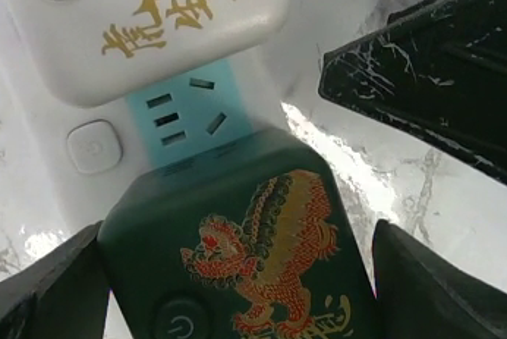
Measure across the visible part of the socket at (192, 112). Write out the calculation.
Physical span ~ 3.3 cm
Edge pixels: (140, 132), (239, 95)
Span in pixels = sqrt((239 - 140)**2 + (132 - 95)**2) = 106 px
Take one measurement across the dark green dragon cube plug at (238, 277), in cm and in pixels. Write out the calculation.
Physical span ~ 5.5 cm
Edge pixels: (127, 318), (352, 235)
Span in pixels = sqrt((352 - 127)**2 + (318 - 235)**2) = 240 px
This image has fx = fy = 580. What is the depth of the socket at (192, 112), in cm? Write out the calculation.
Distance from the camera = focal length * physical span / span in pixels = 580 * 3.3 / 106 = 18.1 cm
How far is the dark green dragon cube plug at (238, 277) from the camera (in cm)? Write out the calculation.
Distance from the camera = focal length * physical span / span in pixels = 580 * 5.5 / 240 = 13.3 cm
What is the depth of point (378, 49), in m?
0.14
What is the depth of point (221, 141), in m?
0.18
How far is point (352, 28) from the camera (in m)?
0.21
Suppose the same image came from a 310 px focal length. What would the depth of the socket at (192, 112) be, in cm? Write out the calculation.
Distance from the camera = focal length * physical span / span in pixels = 310 * 3.3 / 106 = 9.7 cm
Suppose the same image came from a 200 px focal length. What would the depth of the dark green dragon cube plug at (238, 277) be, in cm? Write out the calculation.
Distance from the camera = focal length * physical span / span in pixels = 200 * 5.5 / 240 = 4.6 cm
